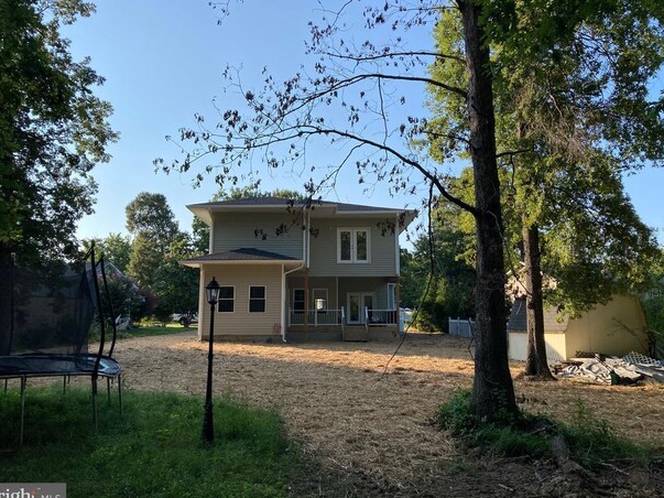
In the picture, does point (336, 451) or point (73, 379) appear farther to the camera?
point (73, 379)

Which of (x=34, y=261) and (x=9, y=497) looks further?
(x=34, y=261)

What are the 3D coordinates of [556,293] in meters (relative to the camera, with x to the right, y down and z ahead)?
(5.36, 1.06, 11.93)

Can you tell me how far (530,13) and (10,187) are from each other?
20.8 feet

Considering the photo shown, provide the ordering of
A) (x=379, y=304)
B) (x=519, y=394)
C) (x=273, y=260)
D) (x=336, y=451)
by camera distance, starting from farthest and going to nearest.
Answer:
(x=379, y=304) → (x=273, y=260) → (x=519, y=394) → (x=336, y=451)

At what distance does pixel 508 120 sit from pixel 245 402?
7.82 meters

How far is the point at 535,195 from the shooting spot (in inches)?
417

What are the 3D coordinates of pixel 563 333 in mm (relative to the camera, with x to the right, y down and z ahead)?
(7126, 2596, 15418)

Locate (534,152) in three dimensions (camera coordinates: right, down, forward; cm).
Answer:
(410, -195, 1010)

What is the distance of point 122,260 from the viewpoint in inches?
2320

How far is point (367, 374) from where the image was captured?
1197 cm

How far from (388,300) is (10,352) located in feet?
69.7

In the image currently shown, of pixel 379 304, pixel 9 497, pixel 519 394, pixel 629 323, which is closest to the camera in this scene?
pixel 9 497

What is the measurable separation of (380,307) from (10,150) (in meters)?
20.8

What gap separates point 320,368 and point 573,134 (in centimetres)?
789

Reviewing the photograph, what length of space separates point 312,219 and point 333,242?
4.83ft

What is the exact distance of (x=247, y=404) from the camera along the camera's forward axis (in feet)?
25.5

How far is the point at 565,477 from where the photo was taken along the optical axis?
14.6 ft

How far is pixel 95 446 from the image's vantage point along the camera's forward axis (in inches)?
212

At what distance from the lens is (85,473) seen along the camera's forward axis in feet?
15.0

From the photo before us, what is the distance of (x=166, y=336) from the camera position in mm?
23949

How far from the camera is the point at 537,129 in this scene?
9.42 m
